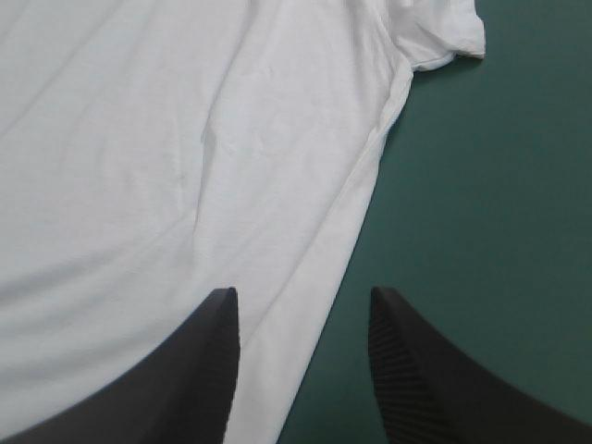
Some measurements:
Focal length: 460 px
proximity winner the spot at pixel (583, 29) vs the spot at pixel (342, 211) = The spot at pixel (342, 211).
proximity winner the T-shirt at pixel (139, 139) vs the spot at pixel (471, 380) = The spot at pixel (471, 380).
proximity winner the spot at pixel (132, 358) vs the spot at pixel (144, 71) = The spot at pixel (132, 358).
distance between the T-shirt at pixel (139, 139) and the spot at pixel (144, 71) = 7.1cm.
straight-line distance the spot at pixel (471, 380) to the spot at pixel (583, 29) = 39.2cm.
